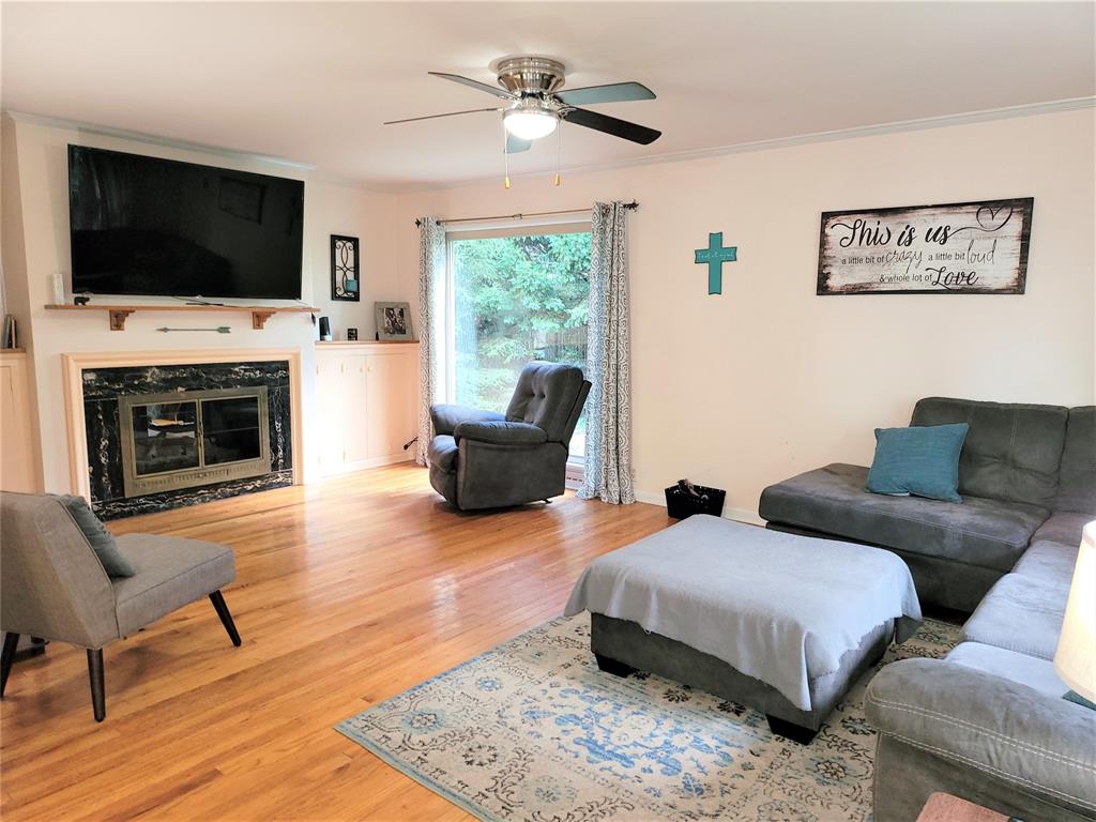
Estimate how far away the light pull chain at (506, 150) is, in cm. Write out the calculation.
Edges: (506, 127), (507, 189)
Real size ≈ 27.5 cm
Apparent size = √((507 - 506)² + (189 - 127)²) = 62 px
Focal length ≈ 820 px
Depth = focal length × real size / apparent size = 820 × 27.5 / 62 = 363.7 cm
